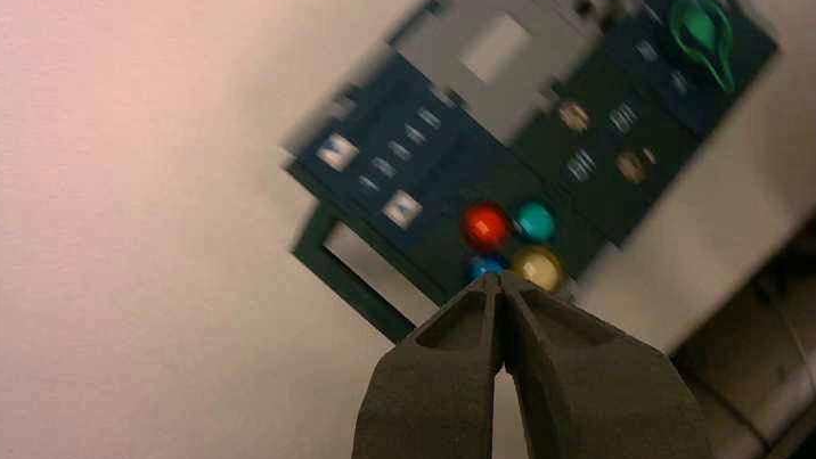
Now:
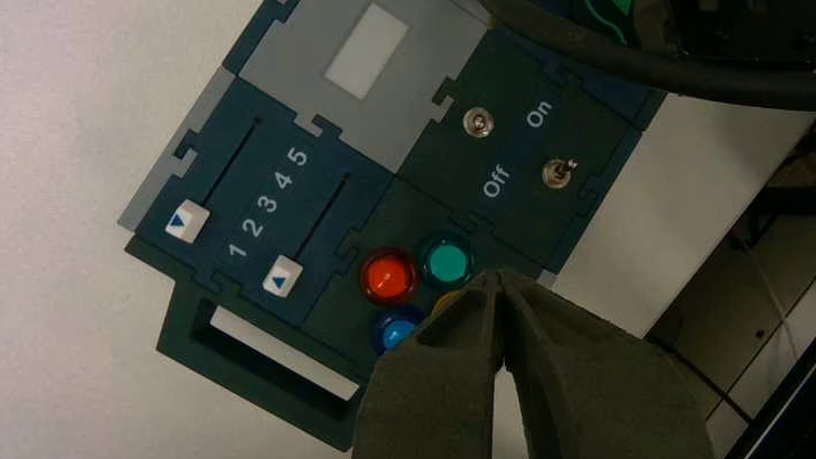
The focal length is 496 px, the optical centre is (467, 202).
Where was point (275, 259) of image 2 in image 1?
[396, 193]
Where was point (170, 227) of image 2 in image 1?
[326, 152]
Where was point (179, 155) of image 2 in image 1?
[339, 101]
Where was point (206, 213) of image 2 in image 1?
[355, 150]
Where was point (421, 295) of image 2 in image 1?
[508, 244]
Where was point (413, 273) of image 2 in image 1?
[504, 226]
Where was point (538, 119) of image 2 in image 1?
[620, 118]
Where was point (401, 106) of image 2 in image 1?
[515, 92]
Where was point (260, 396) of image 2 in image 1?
[364, 306]
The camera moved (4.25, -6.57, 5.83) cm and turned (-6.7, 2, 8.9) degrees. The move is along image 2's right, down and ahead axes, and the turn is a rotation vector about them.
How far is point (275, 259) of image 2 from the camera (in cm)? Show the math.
Match in image 1: (396, 193)
Lens distortion: small
Without the rotation = (396, 193) rotated by (6.7, -2, -8.9) degrees = (373, 147)
Parallax in y = 147 - 259 = -112 px
Pixels from centre = 147 - 202 = -55 px
Depth = (focal length * move down - pixels from centre * move ahead) / parallax = (496 * (-6.57) - (-55) * 5.83) / (-112) = (-3258.72 - (-320.65)) / (-112) = -2938.07 / (-112) = 26.2 cm
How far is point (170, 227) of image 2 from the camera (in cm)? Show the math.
Match in image 1: (326, 152)
Lens distortion: small
Without the rotation = (326, 152) rotated by (6.7, -2, -8.9) degrees = (294, 116)
Parallax in x = 294 - 170 = 124 px
Pixels from centre = 294 - 467 = -173 px
Depth = (focal length * move right - pixels from centre * move ahead) / parallax = (496 * 4.25 - (-173) * 5.83) / 124 = (2108 - (-1008.59)) / 124 = 3116.59 / 124 = 25.1 cm
